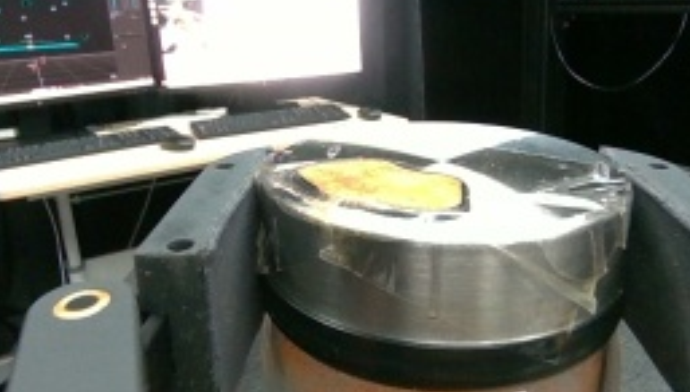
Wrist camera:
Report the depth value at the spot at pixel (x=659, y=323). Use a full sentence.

The distance between the lens and the spot at pixel (x=659, y=323) is 0.08 metres.

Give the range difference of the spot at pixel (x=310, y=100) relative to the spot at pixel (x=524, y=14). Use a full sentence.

Seen from the camera, the spot at pixel (x=310, y=100) lies further off than the spot at pixel (x=524, y=14) by about 0.50 metres.

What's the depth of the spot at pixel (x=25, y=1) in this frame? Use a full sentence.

Relative to the camera, the spot at pixel (x=25, y=1) sits at a depth of 1.51 metres.

